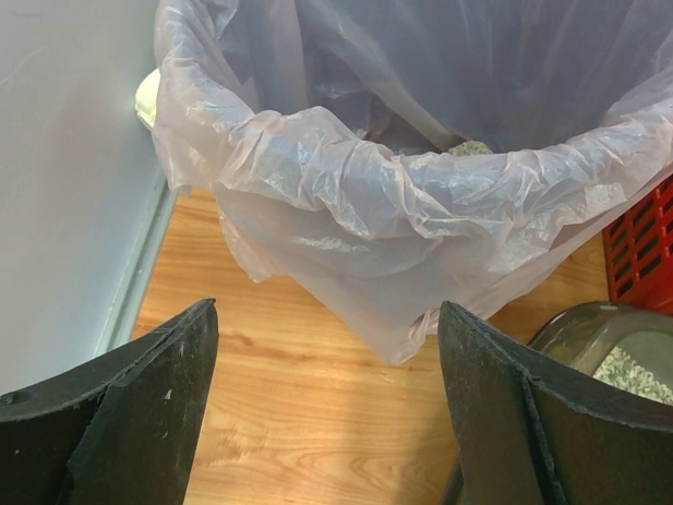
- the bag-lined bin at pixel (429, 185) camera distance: 15 cm
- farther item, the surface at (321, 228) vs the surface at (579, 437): The surface at (321, 228)
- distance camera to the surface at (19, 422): 5 cm
